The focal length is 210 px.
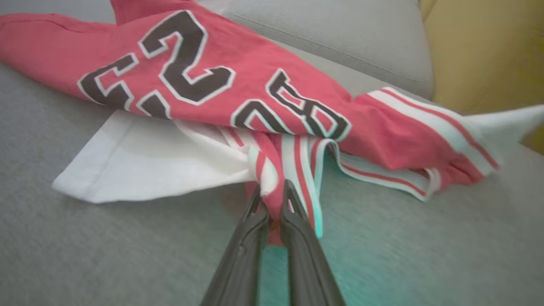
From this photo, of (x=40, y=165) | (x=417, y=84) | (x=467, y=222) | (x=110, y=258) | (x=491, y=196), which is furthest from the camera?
(x=417, y=84)

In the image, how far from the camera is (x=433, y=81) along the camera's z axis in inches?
19.64

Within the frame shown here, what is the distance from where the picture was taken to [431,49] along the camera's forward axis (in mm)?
657

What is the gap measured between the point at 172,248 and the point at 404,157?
15.1 centimetres

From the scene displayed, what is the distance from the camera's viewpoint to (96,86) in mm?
131

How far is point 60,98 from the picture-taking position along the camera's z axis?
0.531ft

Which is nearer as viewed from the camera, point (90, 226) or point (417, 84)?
point (90, 226)

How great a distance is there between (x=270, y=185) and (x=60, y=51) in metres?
0.208

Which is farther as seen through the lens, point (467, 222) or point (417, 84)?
point (417, 84)

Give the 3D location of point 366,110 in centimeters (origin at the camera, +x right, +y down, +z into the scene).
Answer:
(6.1, -3.8, 13.5)

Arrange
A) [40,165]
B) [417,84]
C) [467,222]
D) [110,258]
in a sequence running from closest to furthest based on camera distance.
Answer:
1. [110,258]
2. [40,165]
3. [467,222]
4. [417,84]

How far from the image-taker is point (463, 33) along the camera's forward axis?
0.462 m

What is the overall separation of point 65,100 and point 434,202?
0.982ft

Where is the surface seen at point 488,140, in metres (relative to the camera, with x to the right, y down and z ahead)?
(0.149, -0.020, 0.139)

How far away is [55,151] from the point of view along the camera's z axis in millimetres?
134

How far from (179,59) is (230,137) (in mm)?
69

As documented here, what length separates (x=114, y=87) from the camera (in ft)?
0.425

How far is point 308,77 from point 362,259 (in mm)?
124

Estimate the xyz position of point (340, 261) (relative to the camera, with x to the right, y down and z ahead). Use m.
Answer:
(0.039, 0.052, 0.118)

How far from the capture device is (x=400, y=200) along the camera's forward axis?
0.151 meters

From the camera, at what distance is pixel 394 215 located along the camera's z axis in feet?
0.468

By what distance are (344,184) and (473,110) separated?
0.402m

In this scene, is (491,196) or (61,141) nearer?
(61,141)
